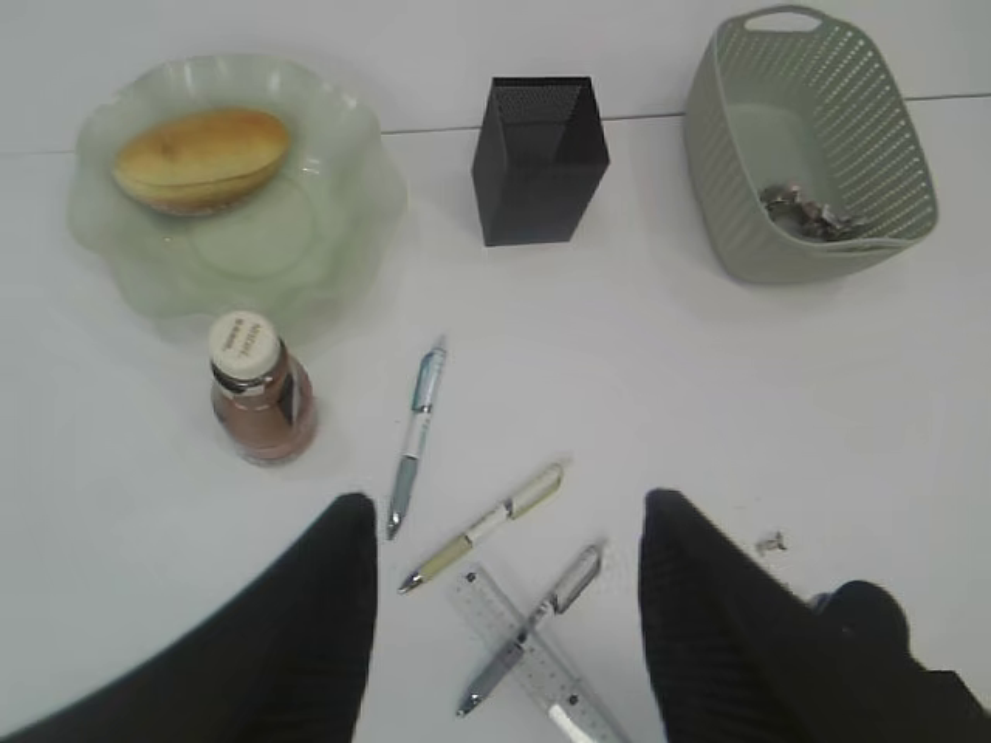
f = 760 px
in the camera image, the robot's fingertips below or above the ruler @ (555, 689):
Above.
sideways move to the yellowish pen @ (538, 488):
0.9 inches to the right.
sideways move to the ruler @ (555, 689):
1.3 inches to the right.
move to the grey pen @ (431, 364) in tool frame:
2.0 inches to the left; 5.3 inches down; 15.8 inches forward.
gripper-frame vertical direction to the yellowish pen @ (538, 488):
Down.
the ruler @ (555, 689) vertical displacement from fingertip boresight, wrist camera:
12.1 inches down.
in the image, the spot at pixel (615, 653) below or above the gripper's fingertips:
Below.
